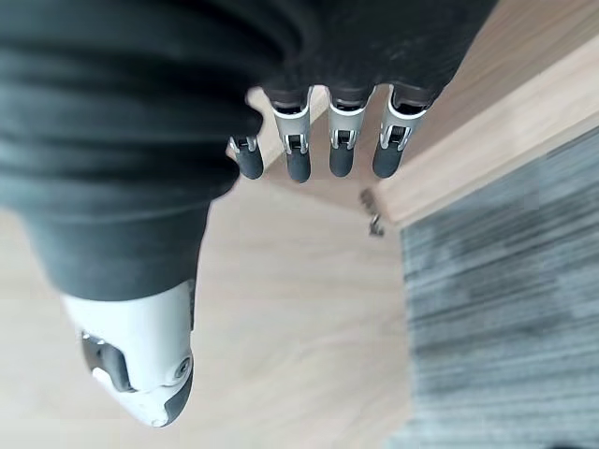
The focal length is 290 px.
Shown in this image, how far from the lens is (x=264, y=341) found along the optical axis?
38.1 cm

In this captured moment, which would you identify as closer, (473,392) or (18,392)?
(18,392)

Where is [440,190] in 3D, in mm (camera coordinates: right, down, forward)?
(314, -98, 601)

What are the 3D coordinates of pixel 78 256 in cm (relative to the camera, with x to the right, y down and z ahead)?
(-4.2, 0.4, 6.0)

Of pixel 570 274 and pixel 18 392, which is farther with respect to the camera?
pixel 570 274

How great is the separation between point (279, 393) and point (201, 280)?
18.5 cm

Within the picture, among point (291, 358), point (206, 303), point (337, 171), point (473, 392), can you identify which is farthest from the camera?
point (473, 392)

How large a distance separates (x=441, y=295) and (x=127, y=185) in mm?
695

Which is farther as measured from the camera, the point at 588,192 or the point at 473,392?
the point at 473,392

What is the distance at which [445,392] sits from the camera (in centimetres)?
60.7

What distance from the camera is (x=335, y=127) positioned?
14.7cm

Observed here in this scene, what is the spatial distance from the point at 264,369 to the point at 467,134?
54.7 cm

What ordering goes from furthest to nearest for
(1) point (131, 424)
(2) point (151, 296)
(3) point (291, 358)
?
(3) point (291, 358) → (1) point (131, 424) → (2) point (151, 296)

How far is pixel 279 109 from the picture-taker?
0.125 m

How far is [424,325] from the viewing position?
0.649 m

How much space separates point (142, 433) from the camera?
270 mm

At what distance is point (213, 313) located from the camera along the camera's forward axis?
33.7 centimetres

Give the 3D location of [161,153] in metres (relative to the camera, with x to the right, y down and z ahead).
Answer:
(-0.023, -0.016, 0.056)

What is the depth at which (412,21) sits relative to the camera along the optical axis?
0.063 m

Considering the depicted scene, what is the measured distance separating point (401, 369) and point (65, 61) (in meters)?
0.704

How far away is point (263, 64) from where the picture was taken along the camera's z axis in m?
0.060

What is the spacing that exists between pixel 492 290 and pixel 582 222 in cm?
18.1

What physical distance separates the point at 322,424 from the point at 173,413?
380 millimetres
